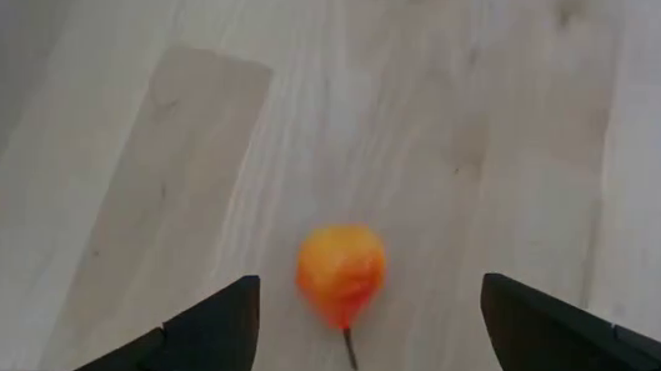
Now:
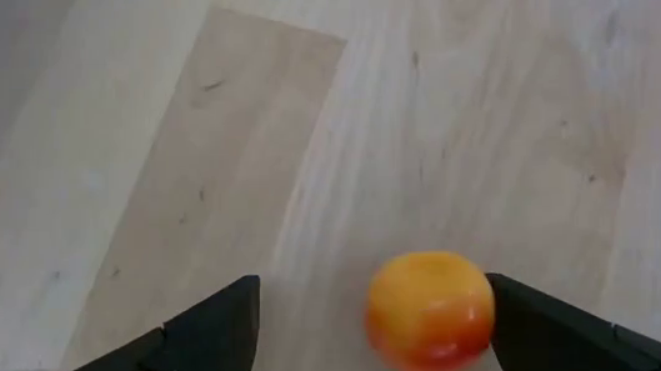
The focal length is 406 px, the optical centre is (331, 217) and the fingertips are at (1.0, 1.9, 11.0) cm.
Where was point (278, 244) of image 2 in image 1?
[222, 231]
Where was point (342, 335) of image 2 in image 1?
[274, 294]
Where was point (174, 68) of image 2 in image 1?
[139, 91]
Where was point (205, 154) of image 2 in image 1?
[164, 159]
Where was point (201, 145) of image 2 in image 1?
[161, 152]
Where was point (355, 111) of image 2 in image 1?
[281, 124]
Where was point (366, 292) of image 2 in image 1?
[292, 261]
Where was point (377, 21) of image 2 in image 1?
[298, 54]
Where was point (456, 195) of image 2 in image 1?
[359, 185]
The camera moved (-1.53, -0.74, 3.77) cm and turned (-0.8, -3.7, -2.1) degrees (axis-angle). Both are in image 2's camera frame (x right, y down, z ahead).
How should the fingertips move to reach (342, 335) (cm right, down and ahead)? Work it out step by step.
Same point in image 1: (274, 294)
Lens distortion: small
Without the rotation = (274, 294) rotated by (0.8, 3.7, 2.1) degrees = (298, 286)
Shift in y = 286 - 335 = -49 px
Pixels from centre = 286 - 217 = 69 px
Depth = (focal length * move down - pixels from centre * move ahead) / shift = (406 * (-0.74) - 69 * 3.77) / (-49) = (-300.44 - 260.13) / (-49) = -560.57 / (-49) = 11.4 cm
Right of the camera = (x - centre x) * depth / focal length = (342 - 331) * 11.4 / 406 = 0.3 cm
Down from the camera = (y - centre y) * depth / focal length = (335 - 217) * 11.4 / 406 = 3.3 cm
From the fingertips = (right, down, depth) - fingertips = (0.3, 3.3, 11.4) - (1.0, 1.9, 11.0) = (-0.7, 1.4, 0.4) cm
Between the fingers? maybe
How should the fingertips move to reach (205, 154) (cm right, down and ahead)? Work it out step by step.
Same point in image 1: (164, 159)
Lens distortion: small
Without the rotation = (164, 159) rotated by (0.8, 3.7, 2.1) degrees = (196, 149)
Shift in x = 196 - 205 = -9 px, too small to triangulate
Depth ≈ 12.5 cm
Right of the camera = (x - centre x) * depth / focal length = (205 - 331) * 12.5 / 406 = -3.9 cm
Down from the camera = (y - centre y) * depth / focal length = (154 - 217) * 12.5 / 406 = -1.9 cm
From the fingertips = (right, down, depth) - fingertips = (-3.9, -1.9, 12.5) - (1.0, 1.9, 11.0) = (-4.9, -3.8, 1.5) cm
Between the fingers? no
